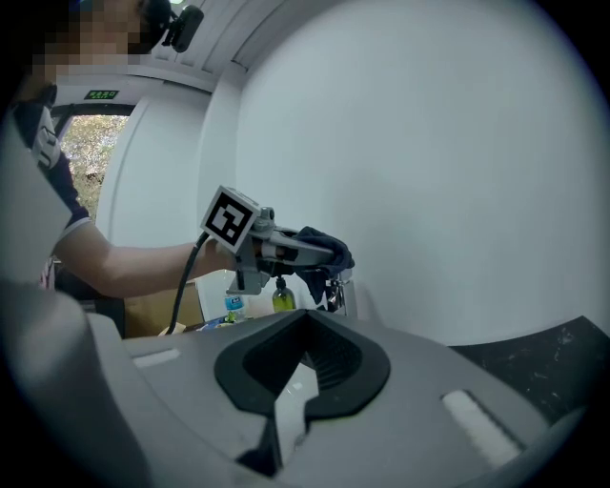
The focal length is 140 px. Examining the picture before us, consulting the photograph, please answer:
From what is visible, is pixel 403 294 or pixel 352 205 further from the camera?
pixel 352 205

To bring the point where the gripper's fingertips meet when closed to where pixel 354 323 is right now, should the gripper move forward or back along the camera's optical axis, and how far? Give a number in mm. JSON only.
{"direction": "back", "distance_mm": 23}

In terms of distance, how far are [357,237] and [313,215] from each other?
0.136 m

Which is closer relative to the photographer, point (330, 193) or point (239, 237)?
point (239, 237)

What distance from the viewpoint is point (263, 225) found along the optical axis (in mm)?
190

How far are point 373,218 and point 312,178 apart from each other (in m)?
0.201

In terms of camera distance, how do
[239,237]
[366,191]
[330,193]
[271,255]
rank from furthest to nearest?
1. [330,193]
2. [366,191]
3. [271,255]
4. [239,237]

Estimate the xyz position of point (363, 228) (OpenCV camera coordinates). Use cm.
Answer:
(12.0, -2.6, 29.1)

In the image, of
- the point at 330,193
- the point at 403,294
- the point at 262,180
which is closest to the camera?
the point at 403,294

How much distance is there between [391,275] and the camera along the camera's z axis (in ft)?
0.837

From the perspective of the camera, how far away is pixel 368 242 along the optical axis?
28.6 centimetres

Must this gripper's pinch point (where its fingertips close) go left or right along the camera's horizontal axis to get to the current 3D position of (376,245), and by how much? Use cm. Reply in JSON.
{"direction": "right", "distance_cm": 14.9}

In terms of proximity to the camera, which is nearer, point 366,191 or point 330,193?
point 366,191

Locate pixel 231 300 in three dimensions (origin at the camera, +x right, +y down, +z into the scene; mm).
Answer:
(-234, 186, 395)

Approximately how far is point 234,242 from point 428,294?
0.326 metres

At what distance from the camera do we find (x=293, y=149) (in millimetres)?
422

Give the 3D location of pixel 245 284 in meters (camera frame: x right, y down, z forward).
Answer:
(-0.094, 0.067, 0.206)

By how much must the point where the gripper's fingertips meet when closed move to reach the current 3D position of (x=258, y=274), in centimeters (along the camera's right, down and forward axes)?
(-6.4, -0.3, 9.8)

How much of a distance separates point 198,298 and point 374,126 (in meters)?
1.057

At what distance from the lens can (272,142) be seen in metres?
0.495

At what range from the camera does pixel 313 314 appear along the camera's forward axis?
0.333 feet

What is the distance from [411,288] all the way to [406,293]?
0.014 metres

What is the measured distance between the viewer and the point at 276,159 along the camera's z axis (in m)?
0.475

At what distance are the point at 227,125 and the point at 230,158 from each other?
27.4 centimetres

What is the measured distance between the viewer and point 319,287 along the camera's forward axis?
0.217 metres

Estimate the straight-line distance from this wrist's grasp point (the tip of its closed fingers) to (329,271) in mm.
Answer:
104

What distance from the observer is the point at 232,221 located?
162 millimetres
